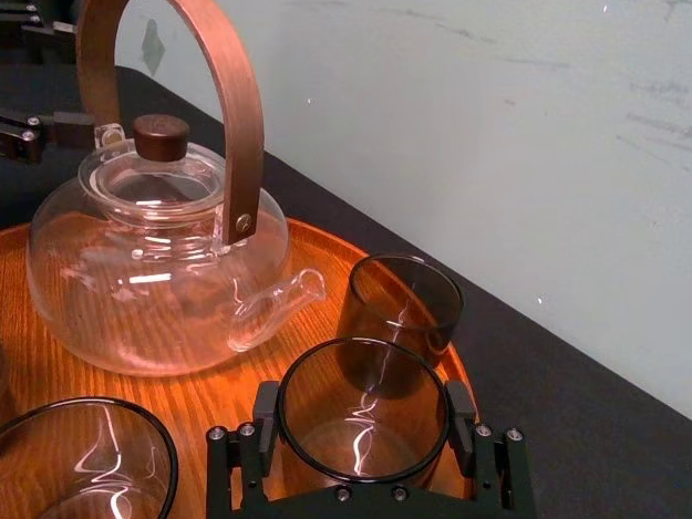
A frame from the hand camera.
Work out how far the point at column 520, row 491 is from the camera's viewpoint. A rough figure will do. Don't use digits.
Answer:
Fourteen centimetres.
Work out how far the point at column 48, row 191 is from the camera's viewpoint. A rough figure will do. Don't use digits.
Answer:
Thirty-seven centimetres.
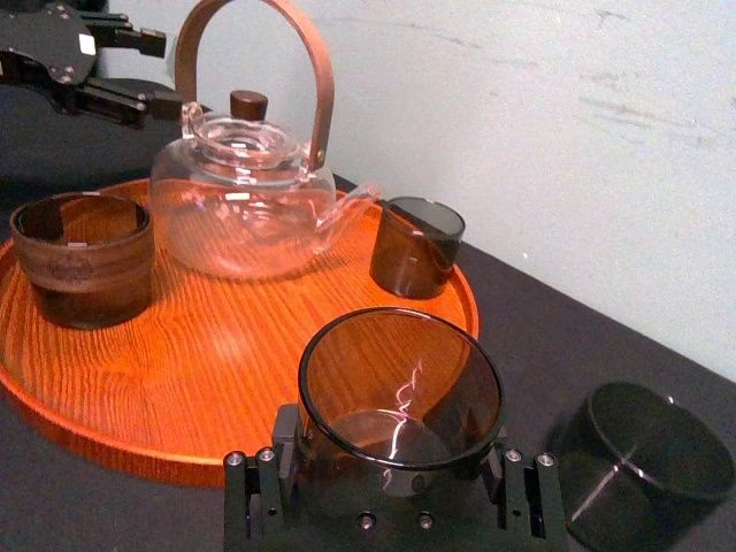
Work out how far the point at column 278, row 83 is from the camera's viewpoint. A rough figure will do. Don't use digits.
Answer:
Sixty-one centimetres.
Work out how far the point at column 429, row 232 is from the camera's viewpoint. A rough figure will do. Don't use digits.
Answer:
Thirty-three centimetres.
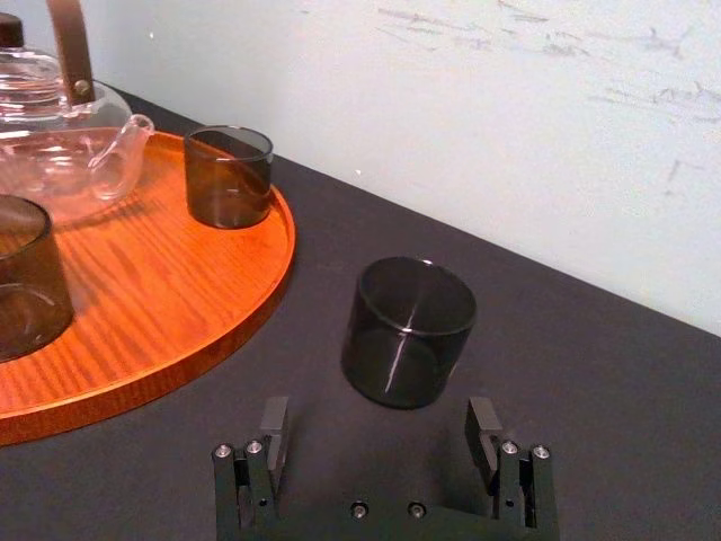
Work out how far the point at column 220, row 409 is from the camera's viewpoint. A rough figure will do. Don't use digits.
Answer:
Twenty-two centimetres.
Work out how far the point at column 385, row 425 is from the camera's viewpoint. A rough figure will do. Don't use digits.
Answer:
Twenty-three centimetres.
